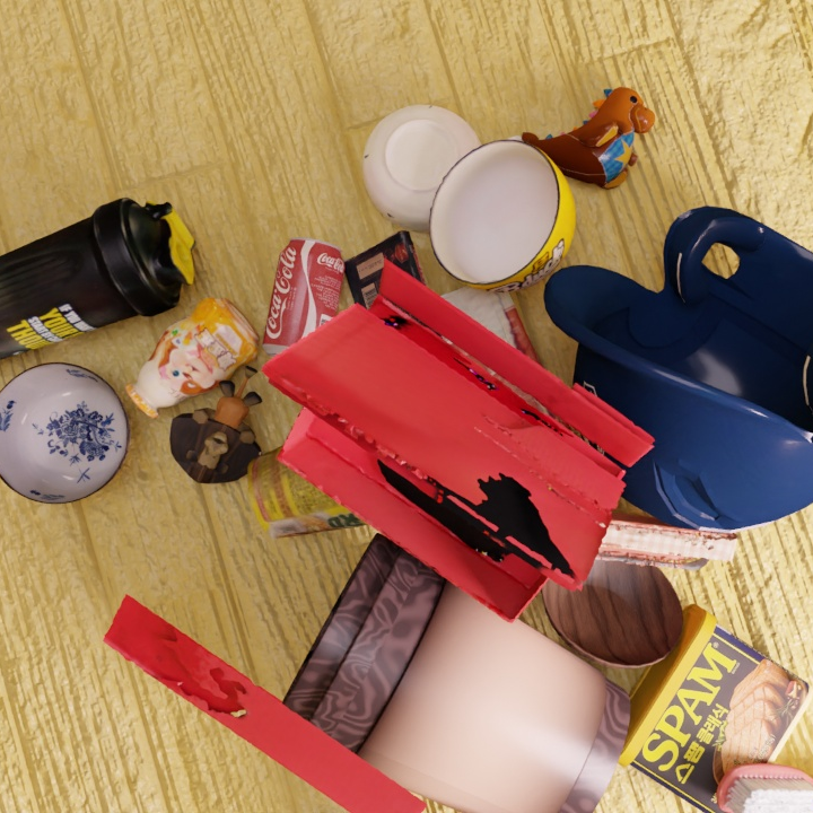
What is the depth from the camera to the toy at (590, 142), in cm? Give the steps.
Edges: (520, 138), (655, 119)
Real size across the view ≈ 11.5 cm
Size in the image = √((655 − 520)² + (138 − 119)²) = 136 px
Focal length ≈ 1040 px
Distance from the camera = focal length × real size / size in the image = 1040 × 11.5 / 136 = 87.9 cm
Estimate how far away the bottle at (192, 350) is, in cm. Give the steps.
Edges: (134, 403), (244, 316)
Real size across the view ≈ 11.4 cm
Size in the image = √((244 − 134)² + (403 − 316)²) = 140 px
Distance from the camera = focal length × real size / size in the image = 1040 × 11.4 / 140 = 84.7 cm
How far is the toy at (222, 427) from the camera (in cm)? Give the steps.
Edges: (222, 380), (221, 483)
Real size across the view ≈ 8.3 cm
Size in the image = √((222 − 221)² + (483 − 380)²) = 103 px
Distance from the camera = focal length × real size / size in the image = 1040 × 8.3 / 103 = 83.8 cm
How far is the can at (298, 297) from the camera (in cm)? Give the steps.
Edges: (296, 238), (273, 356)
Real size across the view ≈ 9.9 cm
Size in the image = √((296 − 273)² + (356 − 238)²) = 120 px
Distance from the camera = focal length × real size / size in the image = 1040 × 9.9 / 120 = 85.8 cm
